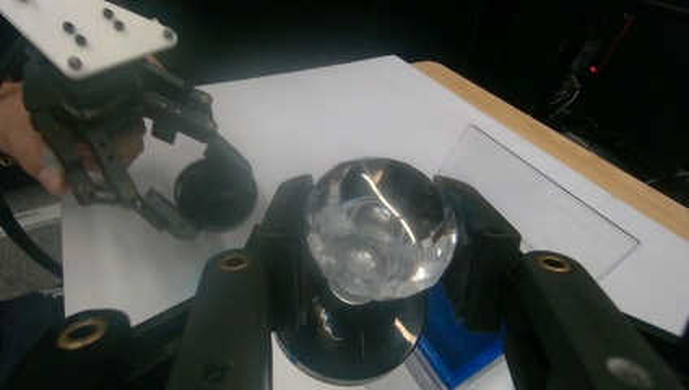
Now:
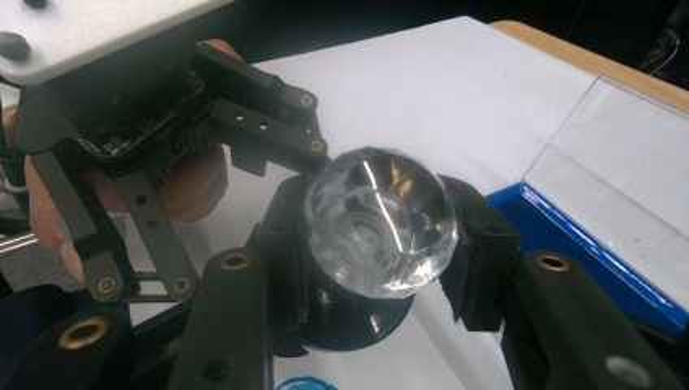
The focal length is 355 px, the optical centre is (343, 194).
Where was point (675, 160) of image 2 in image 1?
[539, 190]
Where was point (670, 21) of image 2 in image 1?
[572, 68]
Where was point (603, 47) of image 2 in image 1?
[520, 85]
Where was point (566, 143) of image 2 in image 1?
[460, 174]
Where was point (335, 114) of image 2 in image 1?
[268, 139]
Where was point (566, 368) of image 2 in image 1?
on the gripper
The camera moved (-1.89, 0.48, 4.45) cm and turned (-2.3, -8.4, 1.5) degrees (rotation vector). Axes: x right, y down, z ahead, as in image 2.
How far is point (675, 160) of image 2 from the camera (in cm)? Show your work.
Match in image 1: (539, 190)
Lens distortion: small
With the camera's turn undone = (539, 190) rotated by (2.3, 8.4, -1.5) degrees = (613, 168)
Disparity in x = 613 - 675 = -62 px
Pixels from centre = 613 - 343 = 270 px
Depth = (focal length × move right - pixels from centre × move ahead) / disparity = (355 × (-1.89) - 270 × 4.45) / (-62) = (-670.95 - 1201.5) / (-62) = -1872.45 / (-62) = 30.2 cm
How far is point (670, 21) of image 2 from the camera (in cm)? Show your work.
Match in image 1: (572, 68)
Lens distortion: small
With the camera's turn undone = (572, 68) rotated by (2.3, 8.4, -1.5) degrees = (655, 28)
Disparity in x = 655 - 670 = -15 px
Pixels from centre = 655 - 343 = 312 px
Depth = (focal length × move right - pixels from centre × move ahead) / disparity = (355 × (-1.89) - 312 × 4.45) / (-15) = (-670.95 - 1388.4) / (-15) = -2059.35 / (-15) = 137.3 cm
